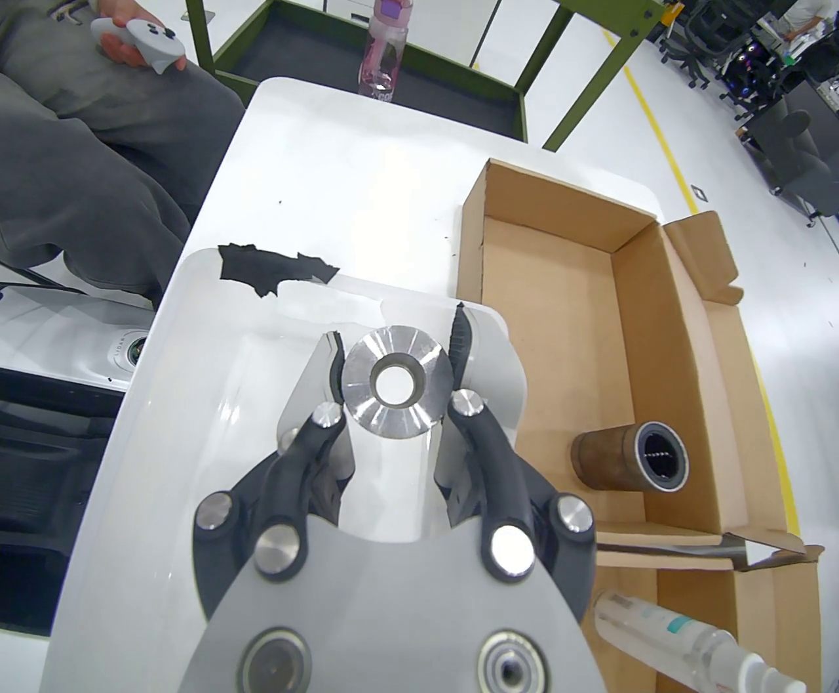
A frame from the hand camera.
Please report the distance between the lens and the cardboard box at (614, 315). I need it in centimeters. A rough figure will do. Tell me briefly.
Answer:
Its depth is about 36 centimeters.
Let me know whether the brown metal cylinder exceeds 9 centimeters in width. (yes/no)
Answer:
No
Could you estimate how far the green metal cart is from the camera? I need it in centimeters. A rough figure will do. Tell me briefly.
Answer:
Its depth is about 69 centimeters.
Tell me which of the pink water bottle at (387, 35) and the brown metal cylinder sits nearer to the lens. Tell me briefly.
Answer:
The brown metal cylinder is nearer.
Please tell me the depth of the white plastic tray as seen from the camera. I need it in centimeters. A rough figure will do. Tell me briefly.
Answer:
24 centimeters.
